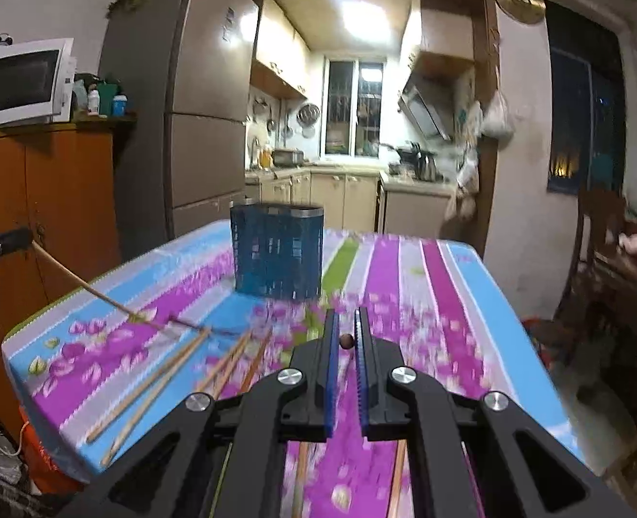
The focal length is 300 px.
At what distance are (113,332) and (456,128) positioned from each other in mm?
2407

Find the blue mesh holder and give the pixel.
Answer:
(275, 252)

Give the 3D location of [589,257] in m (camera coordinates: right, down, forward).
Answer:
(1.678, 0.013, 1.272)

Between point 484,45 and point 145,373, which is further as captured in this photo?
point 484,45

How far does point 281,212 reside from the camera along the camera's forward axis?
415mm

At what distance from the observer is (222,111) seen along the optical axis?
1.163 meters

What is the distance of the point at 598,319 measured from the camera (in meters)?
1.102

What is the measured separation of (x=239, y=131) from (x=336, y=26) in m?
2.099

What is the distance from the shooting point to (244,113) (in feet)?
4.434

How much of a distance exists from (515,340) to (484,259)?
1313 mm

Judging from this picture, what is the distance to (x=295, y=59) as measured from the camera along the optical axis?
8.554 feet

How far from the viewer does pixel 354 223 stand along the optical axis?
3.325m

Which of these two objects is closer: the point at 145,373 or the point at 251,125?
the point at 145,373

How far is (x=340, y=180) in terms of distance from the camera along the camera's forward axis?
10.443ft

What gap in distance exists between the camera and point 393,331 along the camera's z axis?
0.386 m

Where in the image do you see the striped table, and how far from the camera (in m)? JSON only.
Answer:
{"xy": [442, 276], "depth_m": 0.557}

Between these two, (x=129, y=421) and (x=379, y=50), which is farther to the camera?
(x=379, y=50)

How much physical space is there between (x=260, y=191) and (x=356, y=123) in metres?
2.172

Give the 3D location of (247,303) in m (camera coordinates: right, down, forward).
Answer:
(-0.111, 0.070, 0.451)
